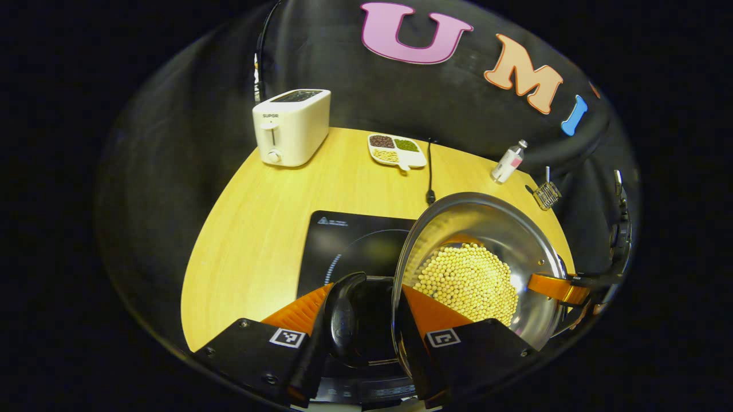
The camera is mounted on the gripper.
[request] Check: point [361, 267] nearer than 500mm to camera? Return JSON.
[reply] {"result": true}
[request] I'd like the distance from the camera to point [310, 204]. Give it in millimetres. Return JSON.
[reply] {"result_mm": 328}
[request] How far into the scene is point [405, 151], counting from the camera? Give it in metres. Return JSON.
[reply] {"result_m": 0.472}
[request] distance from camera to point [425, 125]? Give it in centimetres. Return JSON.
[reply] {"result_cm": 54.7}
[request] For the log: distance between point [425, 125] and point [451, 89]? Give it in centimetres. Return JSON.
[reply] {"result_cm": 18.1}
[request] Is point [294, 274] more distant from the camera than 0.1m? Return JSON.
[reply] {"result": true}
